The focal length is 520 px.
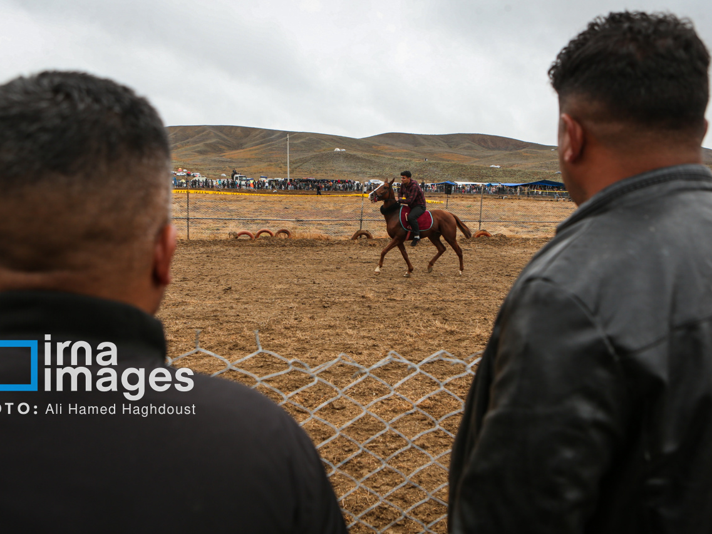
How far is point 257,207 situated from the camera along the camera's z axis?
105 ft

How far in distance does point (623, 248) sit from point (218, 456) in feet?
3.01

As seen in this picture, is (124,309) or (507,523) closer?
(124,309)

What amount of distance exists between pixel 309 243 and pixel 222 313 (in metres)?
8.33

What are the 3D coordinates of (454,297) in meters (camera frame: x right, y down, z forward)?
(1.70, 0.52, 9.01)

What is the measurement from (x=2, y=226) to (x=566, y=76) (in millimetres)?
1324

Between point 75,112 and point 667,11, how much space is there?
4.68 ft

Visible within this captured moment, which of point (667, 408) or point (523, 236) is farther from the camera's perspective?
point (523, 236)

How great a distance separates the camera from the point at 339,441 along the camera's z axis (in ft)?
12.8

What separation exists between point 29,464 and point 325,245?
48.7 feet

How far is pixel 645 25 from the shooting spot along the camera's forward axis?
1268 millimetres

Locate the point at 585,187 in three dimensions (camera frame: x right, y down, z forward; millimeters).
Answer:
(595, -207, 1362)

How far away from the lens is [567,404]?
3.44 ft

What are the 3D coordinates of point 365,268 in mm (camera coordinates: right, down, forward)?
(212, 30, 11892)

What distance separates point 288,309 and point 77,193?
6997 mm

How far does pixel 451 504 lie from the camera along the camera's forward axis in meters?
1.39

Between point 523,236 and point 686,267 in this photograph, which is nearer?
point 686,267

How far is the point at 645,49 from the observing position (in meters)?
1.24

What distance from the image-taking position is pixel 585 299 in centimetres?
107

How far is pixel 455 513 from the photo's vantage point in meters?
1.21

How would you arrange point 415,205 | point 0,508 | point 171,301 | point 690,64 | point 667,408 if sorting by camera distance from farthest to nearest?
point 415,205 > point 171,301 > point 690,64 > point 667,408 > point 0,508

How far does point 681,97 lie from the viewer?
4.11 ft

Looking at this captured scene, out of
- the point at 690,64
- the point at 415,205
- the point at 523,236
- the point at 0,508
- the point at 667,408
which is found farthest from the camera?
the point at 523,236
